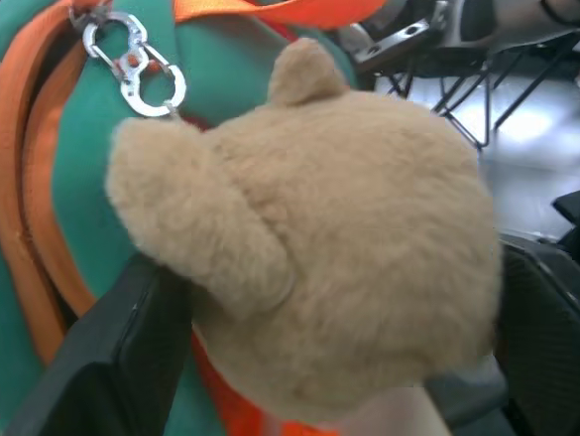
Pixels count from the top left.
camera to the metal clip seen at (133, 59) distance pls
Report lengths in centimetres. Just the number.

10.6

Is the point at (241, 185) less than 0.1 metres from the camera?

Yes

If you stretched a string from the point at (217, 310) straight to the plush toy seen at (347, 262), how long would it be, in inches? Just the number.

1.1

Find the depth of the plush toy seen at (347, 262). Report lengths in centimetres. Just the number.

6.8

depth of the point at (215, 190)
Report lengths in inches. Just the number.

2.8

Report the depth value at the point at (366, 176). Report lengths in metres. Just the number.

0.073

